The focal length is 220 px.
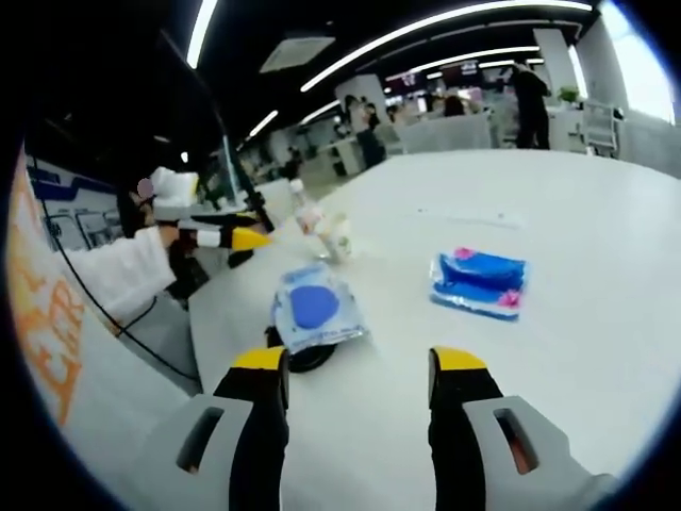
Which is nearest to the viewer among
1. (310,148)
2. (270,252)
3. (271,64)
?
(270,252)

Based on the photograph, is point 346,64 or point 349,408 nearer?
point 349,408

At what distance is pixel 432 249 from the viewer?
15.00 inches

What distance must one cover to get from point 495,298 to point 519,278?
4.1 cm

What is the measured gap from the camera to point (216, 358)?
0.327m

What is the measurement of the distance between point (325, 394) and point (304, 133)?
499.5 cm

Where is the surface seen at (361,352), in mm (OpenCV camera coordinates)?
(10, 131, 262)

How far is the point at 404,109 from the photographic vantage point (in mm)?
2660

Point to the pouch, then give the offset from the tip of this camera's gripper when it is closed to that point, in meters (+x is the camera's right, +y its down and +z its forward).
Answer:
(311,309), offset (-0.073, 0.035, 0.196)

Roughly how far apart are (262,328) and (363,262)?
0.745 ft

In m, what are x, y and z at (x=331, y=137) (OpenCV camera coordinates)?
(-0.451, -2.321, 4.314)

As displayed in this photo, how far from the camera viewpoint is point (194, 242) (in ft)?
0.865

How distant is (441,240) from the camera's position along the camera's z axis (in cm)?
39.5

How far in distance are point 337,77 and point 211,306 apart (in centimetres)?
474.4

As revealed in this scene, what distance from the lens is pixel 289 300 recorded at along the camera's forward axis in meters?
0.349

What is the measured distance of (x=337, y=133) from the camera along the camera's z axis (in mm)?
4240

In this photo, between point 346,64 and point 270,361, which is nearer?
point 270,361

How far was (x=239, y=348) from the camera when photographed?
0.335 meters
